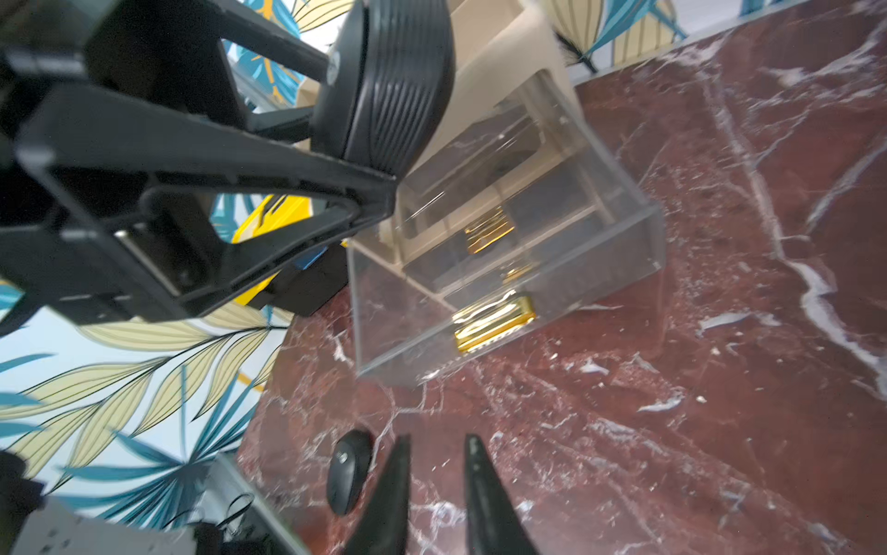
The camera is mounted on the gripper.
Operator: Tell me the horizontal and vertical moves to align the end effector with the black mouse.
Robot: left: 115 mm; down: 306 mm
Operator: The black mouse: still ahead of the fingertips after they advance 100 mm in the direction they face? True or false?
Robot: true
